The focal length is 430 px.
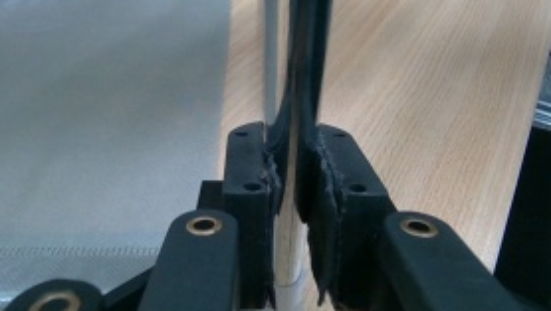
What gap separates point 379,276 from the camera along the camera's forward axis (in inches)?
3.13

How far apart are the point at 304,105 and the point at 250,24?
0.656ft

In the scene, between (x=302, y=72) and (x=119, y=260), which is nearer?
(x=302, y=72)

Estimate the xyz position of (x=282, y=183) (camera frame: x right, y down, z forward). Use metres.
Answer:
(0.001, 0.006, 0.092)

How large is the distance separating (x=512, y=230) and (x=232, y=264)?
0.534 ft

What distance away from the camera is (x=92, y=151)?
0.19 meters

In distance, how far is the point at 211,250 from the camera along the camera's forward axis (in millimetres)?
66

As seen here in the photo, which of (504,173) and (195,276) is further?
(504,173)

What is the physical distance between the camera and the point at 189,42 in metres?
0.25

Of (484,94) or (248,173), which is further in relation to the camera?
(484,94)

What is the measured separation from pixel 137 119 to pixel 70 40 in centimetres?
9.4

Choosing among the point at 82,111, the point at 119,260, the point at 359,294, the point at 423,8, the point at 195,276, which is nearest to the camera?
the point at 195,276

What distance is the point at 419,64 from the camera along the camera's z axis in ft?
0.79

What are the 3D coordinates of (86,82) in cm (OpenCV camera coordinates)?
(-10.4, -4.0, 22.8)

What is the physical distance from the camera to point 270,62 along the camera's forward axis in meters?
0.08

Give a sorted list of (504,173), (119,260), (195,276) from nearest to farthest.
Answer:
(195,276) → (119,260) → (504,173)

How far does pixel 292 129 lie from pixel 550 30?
0.816 feet

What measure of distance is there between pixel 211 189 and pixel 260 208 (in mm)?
14

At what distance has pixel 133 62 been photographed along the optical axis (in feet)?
0.79

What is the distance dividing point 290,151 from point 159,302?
0.04 meters

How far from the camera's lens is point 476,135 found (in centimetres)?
20.3

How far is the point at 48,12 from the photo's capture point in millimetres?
279

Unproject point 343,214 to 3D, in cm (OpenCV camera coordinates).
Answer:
(1.2, 1.1, 7.8)
